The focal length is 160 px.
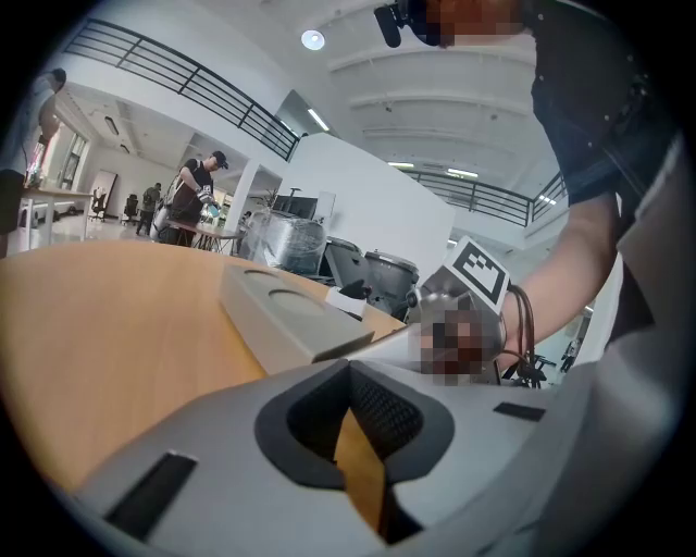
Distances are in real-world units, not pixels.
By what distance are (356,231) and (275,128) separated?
399.8 centimetres

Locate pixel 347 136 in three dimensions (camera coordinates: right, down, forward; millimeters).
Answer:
(-34, -5560, 5455)

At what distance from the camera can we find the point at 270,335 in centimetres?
16.1

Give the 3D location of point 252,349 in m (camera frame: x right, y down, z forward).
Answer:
(-0.123, 0.097, 0.183)

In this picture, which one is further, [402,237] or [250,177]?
[250,177]

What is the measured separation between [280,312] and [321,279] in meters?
1.029

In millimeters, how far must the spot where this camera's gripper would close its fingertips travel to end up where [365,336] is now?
101

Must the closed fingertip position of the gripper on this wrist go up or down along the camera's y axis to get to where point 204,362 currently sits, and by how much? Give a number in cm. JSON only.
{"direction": "down", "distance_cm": 4.7}

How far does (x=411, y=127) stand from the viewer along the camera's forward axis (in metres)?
4.641

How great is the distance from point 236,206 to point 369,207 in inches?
131.08

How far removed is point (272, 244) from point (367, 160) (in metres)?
2.848

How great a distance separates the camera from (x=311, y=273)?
61.00 inches

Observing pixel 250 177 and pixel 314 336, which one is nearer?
pixel 314 336

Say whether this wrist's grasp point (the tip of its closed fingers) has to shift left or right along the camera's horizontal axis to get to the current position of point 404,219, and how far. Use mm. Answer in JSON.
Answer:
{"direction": "right", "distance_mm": 930}

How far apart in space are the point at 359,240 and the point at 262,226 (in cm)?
191.2

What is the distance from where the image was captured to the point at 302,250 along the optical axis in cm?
137.7

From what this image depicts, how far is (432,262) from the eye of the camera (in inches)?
94.07

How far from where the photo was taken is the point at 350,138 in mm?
5613

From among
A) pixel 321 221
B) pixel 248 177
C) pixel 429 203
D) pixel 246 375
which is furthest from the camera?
pixel 248 177

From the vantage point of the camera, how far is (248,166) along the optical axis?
3.363 metres

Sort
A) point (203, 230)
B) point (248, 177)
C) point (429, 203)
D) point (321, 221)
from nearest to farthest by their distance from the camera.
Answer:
point (203, 230) < point (429, 203) < point (321, 221) < point (248, 177)

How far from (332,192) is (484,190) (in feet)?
13.189

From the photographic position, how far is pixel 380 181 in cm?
281.6

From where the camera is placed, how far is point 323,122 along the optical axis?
4701mm

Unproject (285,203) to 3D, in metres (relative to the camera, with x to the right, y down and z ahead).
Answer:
(-1.337, -1.502, 3.210)

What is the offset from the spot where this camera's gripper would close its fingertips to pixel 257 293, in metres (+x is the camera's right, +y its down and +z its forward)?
(-0.132, -0.028, 0.095)

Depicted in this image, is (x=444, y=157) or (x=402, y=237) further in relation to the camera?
(x=444, y=157)
